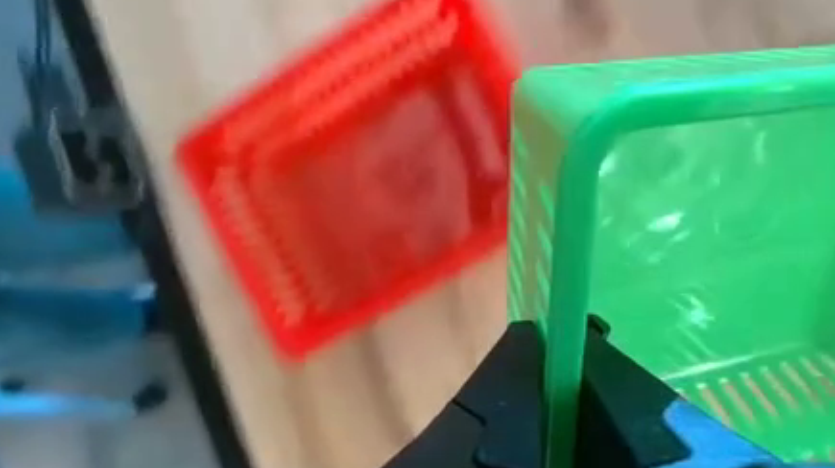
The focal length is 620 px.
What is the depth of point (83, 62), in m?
0.340
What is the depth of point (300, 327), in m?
0.299
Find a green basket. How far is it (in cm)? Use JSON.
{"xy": [807, 210], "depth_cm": 15.6}
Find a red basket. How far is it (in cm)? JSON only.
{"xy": [346, 169], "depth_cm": 31.8}
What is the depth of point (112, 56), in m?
0.341
